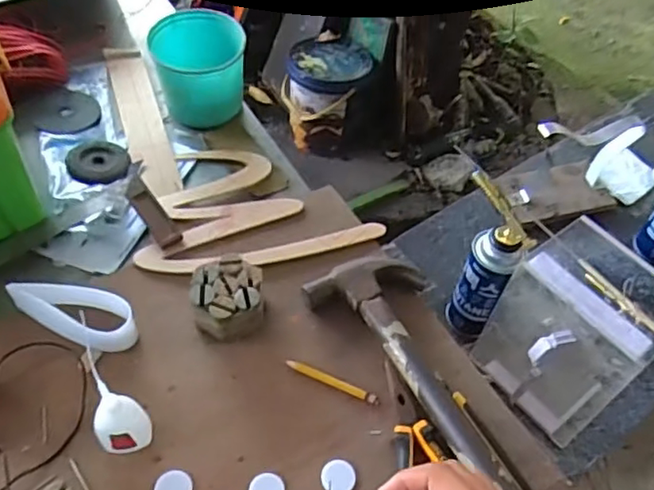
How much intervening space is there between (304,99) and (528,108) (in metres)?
0.724

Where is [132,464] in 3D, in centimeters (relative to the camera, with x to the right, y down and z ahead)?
(-17.2, 19.4, 53.8)

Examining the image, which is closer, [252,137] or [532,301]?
[532,301]

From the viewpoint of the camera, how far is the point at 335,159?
1661 millimetres

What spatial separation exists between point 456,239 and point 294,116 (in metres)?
0.828

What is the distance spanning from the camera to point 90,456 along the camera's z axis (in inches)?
21.30

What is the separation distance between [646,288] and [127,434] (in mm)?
535

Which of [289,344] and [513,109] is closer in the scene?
[289,344]

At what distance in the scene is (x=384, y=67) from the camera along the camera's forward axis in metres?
1.589

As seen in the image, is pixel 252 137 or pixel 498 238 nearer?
pixel 498 238

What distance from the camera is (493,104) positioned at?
184.7cm

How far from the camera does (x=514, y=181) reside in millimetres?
1012

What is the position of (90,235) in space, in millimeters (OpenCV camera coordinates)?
(-274, -11, 704)

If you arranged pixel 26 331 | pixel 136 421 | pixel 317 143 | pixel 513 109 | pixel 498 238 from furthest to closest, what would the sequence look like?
pixel 513 109, pixel 317 143, pixel 498 238, pixel 26 331, pixel 136 421

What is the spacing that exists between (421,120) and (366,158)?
0.188 metres

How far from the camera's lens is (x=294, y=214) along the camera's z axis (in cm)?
71.9

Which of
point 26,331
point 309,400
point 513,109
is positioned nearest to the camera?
point 309,400

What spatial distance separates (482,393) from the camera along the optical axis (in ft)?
1.920

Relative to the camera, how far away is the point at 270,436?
1.839 feet

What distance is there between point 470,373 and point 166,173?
1.457 feet

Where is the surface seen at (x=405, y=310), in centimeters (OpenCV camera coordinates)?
(8.1, 6.8, 63.1)

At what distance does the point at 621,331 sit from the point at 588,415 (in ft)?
0.453

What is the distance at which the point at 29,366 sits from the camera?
23.17 inches
